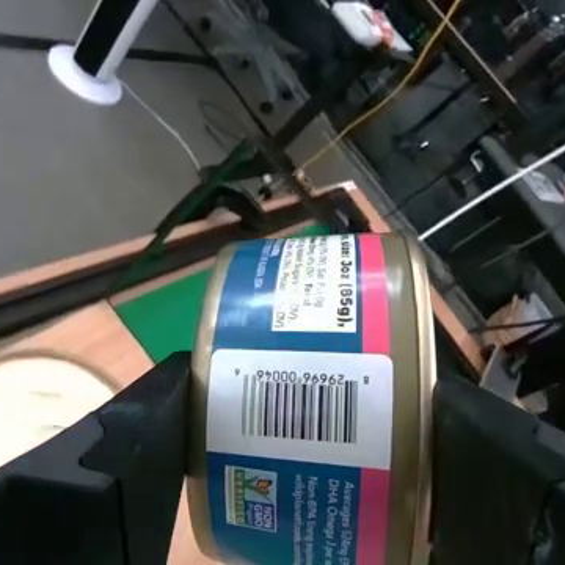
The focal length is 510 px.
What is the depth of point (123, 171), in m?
1.723
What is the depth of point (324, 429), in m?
0.085
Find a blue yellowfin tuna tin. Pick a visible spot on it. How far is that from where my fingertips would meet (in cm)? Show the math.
Where the fingertips would meet: at (281, 376), depth ≈ 11.0 cm
Blue yellowfin tuna tin: at (311, 391), depth ≈ 8.7 cm
Ahead = object depth - fingertip depth = 8.7 - 11.0 = -2.3 cm
Right of the fingertips ≈ 0.3 cm
Down from the fingertips ≈ -0.1 cm
Total distance = √(ahead² + right² + down²) = √((-2.3)² + 0.3² + (-0.1)²) = 2.3 cm
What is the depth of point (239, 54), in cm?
263.4
